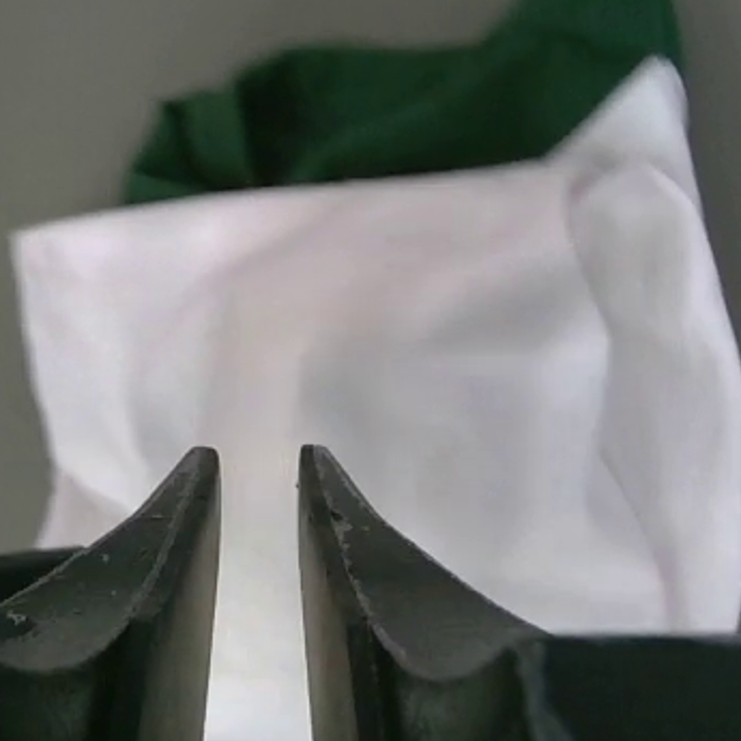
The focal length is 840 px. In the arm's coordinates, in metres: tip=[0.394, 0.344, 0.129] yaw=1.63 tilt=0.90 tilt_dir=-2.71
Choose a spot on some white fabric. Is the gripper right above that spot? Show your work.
White fabric: at (501, 340)
Spot straight below the gripper: (342, 429)
Error right in the picture ≈ 0.034 m
Error up in the picture ≈ 0.021 m
Picture right, in the arm's axes = (cos(yaw), sin(yaw)) = (cos(1.63), sin(1.63)) = (-0.059, 0.998)
Picture up, in the arm's axes = (-sin(yaw), cos(yaw)) = (-0.998, -0.059)
Move = error right × picture right + error up × picture up = 0.034 × (-0.059, 0.998) + 0.021 × (-0.998, -0.059) = (-0.023, 0.033) m
Target = tip + move = (0.394, 0.344) + (-0.023, 0.033) = (0.371, 0.377) m
Length of the move = √((-0.023)² + 0.033²) = 0.040 m
Lined up (within 0.02 m)? 0.040 ≥ 0.02, so no
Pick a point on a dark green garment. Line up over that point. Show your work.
Dark green garment: at (344, 110)
Spot straight below the gripper: (342, 429)
Error right in the picture ≈ -0.018 m
Error up in the picture ≈ 0.083 m
Picture right, in the arm's axes = (cos(yaw), sin(yaw)) = (cos(1.63), sin(1.63)) = (-0.059, 0.998)
Picture up, in the arm's axes = (-sin(yaw), cos(yaw)) = (-0.998, -0.059)
Move = error right × picture right + error up × picture up = -0.018 × (-0.059, 0.998) + 0.083 × (-0.998, -0.059) = (-0.082, -0.023) m
Target = tip + move = (0.394, 0.344) + (-0.082, -0.023) = (0.312, 0.321) m
Length of the move = √((-0.082)² + (-0.023)²) = 0.085 m
Lined up before moving (within 0.02 m)? 0.085 ≥ 0.02, so no
